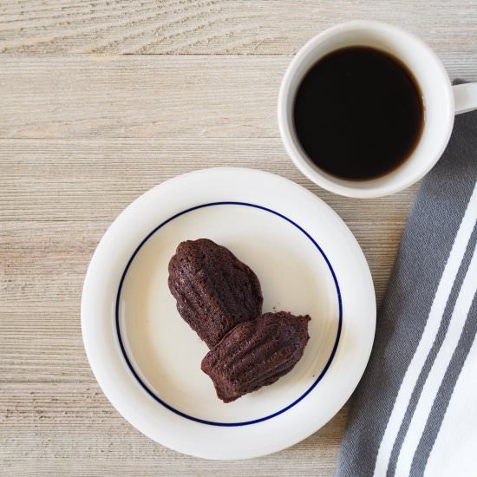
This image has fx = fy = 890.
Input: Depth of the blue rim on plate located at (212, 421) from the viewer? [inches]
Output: 21.5 inches.
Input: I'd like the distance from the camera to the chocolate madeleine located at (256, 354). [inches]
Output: 20.4 inches.
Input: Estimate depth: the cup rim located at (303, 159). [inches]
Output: 19.1 inches.
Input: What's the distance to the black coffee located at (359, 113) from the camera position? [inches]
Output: 19.9 inches.
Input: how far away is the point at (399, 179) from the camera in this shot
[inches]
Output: 19.3 inches.
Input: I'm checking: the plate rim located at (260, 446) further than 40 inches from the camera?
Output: No.
